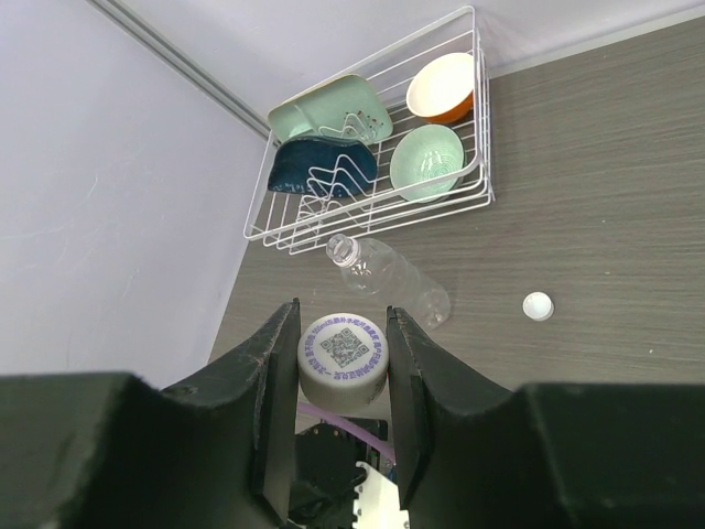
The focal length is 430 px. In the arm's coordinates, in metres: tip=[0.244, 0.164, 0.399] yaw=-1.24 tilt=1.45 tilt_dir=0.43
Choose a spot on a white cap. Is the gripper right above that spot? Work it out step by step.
White cap: at (344, 358)
Spot straight below the gripper: (346, 316)
Gap right in the image ~ 0.006 m
Gap up in the image ~ -0.019 m
Image right, in the arm's axes = (cos(yaw), sin(yaw)) = (cos(-1.24), sin(-1.24)) = (0.325, -0.946)
Image up, in the arm's axes = (-sin(yaw), cos(yaw)) = (0.946, 0.325)
Move = gap right * image right + gap up * image up = 0.006 * (0.325, -0.946) + (-0.019) * (0.946, 0.325) = (-0.016, -0.012) m
New position = tip + move = (0.244, 0.164) + (-0.016, -0.012) = (0.228, 0.152) m
Length of the move = sqrt((-0.016)**2 + (-0.012)**2) = 0.02000 m
Lined up (within 0.02 m)? 0.02000 >= 0.02, so no
